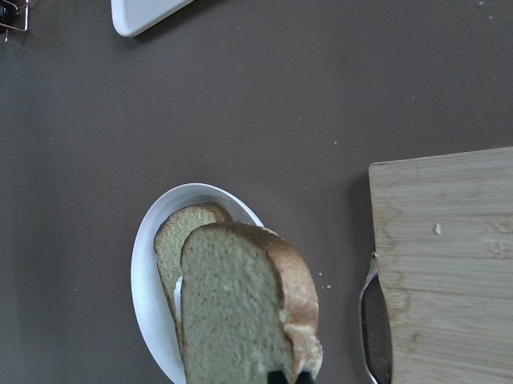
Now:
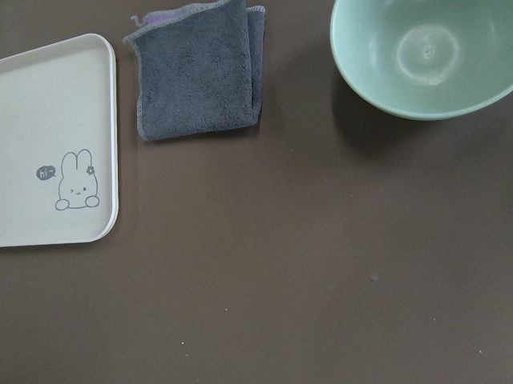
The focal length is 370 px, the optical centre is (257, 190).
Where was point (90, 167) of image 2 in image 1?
out of view
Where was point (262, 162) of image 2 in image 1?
out of view
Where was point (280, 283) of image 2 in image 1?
out of view
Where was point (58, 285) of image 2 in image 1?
[276, 13]
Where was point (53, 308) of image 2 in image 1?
[270, 44]
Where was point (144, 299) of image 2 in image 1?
out of view
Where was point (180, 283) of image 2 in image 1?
out of view
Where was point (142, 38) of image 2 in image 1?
out of view
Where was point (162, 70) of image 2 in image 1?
out of view
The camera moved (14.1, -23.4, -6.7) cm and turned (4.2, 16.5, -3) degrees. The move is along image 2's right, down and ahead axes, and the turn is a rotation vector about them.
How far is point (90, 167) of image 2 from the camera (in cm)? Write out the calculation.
Same point in image 1: out of view, so can't triangulate
Depth by eye: about 39.2 cm
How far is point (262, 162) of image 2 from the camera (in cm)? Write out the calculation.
Same point in image 1: out of view, so can't triangulate
Depth by eye: about 33.0 cm
